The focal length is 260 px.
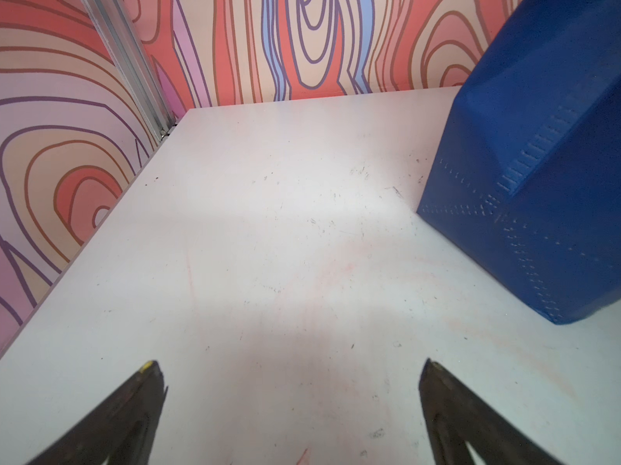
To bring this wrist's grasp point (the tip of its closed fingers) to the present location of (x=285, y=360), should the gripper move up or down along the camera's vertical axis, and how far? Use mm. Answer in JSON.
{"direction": "down", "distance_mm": 30}

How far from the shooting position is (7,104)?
0.748 ft

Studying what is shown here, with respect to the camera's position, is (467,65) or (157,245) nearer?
(157,245)

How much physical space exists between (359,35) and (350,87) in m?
0.064

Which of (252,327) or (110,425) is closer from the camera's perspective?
(110,425)

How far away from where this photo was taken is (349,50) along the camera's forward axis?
371 millimetres

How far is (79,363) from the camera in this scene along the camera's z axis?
6.94 inches

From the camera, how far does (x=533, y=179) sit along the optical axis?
0.480 ft

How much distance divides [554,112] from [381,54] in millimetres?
305

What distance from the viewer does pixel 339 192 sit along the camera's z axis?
0.885ft

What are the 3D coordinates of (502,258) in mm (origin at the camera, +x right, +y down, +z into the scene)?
(126, 16, 185)

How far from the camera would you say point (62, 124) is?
280 mm

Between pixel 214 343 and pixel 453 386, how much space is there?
151 mm

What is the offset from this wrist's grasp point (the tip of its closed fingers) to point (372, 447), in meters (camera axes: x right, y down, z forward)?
(0.040, 0.058, 0.048)

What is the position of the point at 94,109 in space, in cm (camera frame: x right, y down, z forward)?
(-28.8, -15.4, 32.0)

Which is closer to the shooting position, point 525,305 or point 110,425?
point 110,425

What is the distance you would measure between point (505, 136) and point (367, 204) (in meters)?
0.120

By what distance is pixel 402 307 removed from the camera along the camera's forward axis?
19.1 centimetres

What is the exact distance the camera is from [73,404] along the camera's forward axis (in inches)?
6.32

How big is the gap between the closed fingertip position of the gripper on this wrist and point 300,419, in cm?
7.7

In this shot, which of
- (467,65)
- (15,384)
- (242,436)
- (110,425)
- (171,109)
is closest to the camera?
(110,425)

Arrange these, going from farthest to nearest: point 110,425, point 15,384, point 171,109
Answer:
point 171,109, point 15,384, point 110,425

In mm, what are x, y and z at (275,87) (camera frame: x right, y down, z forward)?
(-57, -215, 405)

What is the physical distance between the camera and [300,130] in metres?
0.350

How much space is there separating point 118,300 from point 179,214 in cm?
9.7

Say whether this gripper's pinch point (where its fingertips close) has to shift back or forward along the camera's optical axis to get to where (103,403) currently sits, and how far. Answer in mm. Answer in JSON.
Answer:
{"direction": "back", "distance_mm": 27}

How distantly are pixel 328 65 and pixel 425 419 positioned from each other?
41.1 cm
